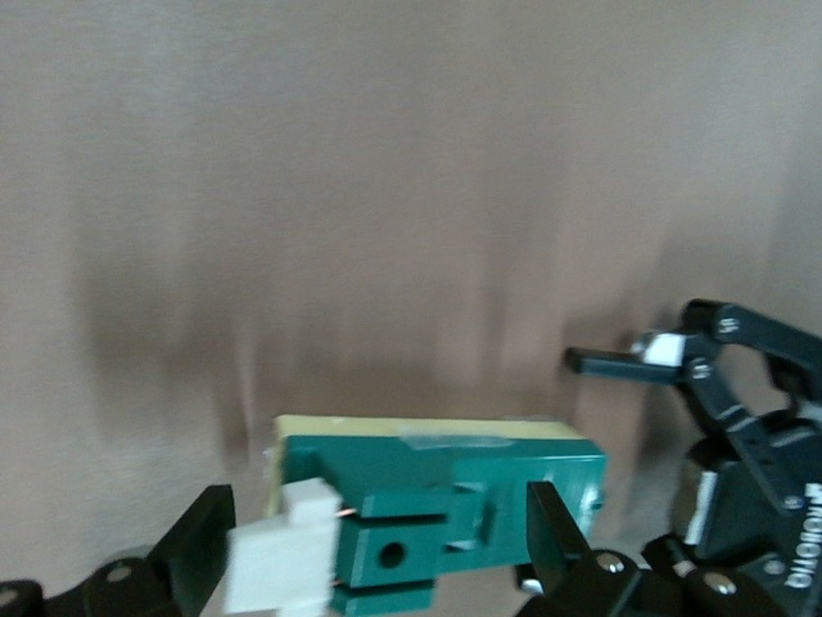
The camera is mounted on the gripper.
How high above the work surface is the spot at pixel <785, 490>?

2.2in

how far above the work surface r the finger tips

0.7in

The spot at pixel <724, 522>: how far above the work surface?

1.8in

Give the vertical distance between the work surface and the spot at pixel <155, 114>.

0.0in

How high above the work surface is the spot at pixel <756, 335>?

1.6in

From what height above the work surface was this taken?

6.3in

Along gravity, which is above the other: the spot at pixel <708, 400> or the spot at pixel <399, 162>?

The spot at pixel <708, 400>

